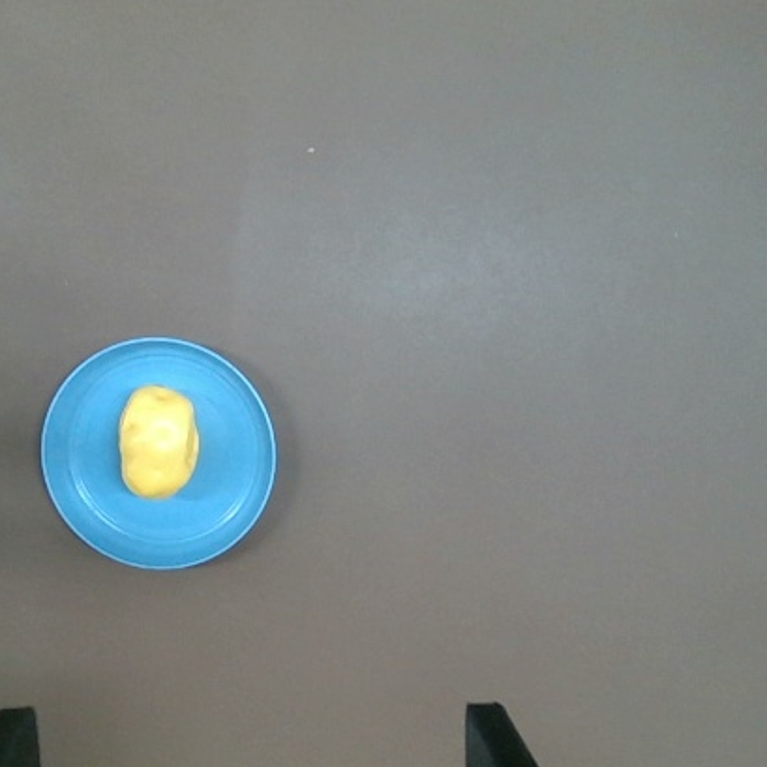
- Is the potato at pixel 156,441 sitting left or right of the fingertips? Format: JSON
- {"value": "left"}
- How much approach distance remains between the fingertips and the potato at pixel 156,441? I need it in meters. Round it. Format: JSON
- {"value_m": 0.42}
